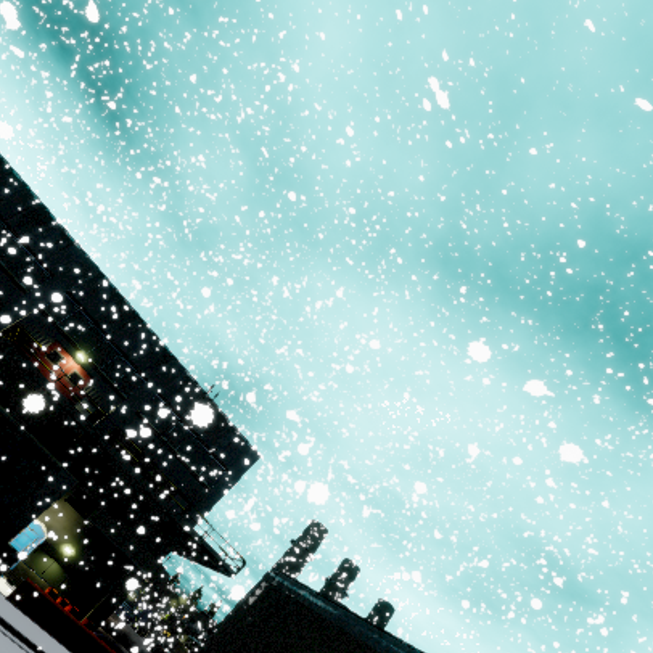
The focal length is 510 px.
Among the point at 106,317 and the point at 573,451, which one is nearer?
the point at 573,451

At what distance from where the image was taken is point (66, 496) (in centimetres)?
2940

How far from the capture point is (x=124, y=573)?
98.1 ft

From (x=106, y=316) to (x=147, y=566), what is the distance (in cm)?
1547

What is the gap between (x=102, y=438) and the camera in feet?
92.8

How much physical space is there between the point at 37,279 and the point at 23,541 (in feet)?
48.6

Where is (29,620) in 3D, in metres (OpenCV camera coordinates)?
(-12.11, 12.10, 20.28)

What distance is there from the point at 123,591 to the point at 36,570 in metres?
4.82

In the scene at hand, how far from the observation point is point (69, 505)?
29.4m

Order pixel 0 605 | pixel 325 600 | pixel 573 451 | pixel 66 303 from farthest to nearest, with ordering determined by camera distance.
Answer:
pixel 66 303, pixel 0 605, pixel 325 600, pixel 573 451

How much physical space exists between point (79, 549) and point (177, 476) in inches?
266

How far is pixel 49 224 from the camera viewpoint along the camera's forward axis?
32.7 m

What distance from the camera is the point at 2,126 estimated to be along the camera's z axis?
5.59 meters

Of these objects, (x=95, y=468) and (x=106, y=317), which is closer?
(x=95, y=468)

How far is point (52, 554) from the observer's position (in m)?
28.4

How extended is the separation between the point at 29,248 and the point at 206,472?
17091 millimetres

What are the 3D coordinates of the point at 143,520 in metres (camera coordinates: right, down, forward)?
(-11.29, 12.22, 31.22)

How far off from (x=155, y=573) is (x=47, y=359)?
46.1 ft

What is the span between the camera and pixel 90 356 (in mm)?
32169

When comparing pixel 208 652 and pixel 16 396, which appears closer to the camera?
pixel 208 652

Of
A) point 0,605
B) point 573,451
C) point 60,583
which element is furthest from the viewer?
point 60,583

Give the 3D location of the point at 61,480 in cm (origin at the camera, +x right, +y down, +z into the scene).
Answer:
(-1150, 687, 2238)

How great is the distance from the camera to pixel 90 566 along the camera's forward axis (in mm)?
29074
